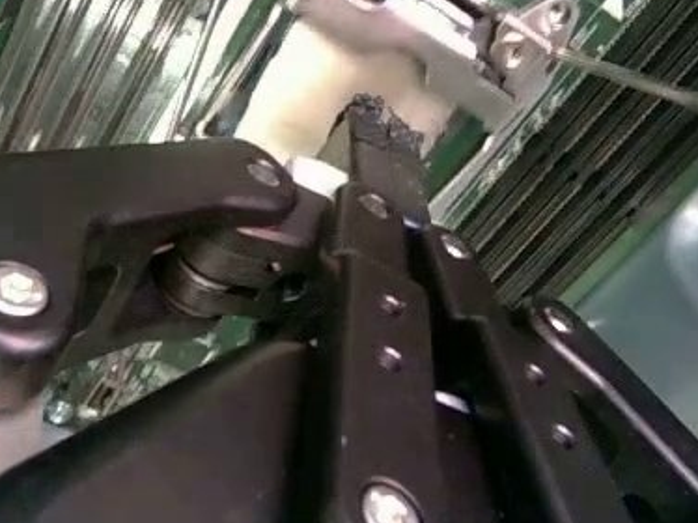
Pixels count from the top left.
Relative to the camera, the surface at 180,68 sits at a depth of 16.9 cm.
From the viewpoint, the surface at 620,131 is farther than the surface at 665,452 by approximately 8.0 cm.
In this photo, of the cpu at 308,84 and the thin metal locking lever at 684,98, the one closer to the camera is the thin metal locking lever.
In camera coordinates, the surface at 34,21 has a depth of 15.9 cm.
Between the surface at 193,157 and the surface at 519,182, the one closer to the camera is the surface at 193,157.
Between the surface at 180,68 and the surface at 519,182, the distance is 8.9 cm.
